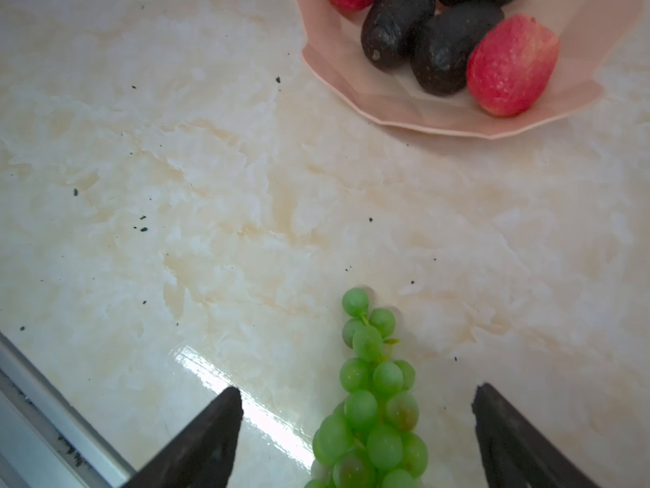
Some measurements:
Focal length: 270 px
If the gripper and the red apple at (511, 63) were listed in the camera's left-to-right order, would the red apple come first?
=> no
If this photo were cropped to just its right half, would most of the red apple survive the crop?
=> yes
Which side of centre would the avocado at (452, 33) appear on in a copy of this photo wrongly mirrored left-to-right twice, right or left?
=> right
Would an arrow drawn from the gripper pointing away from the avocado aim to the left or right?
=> left
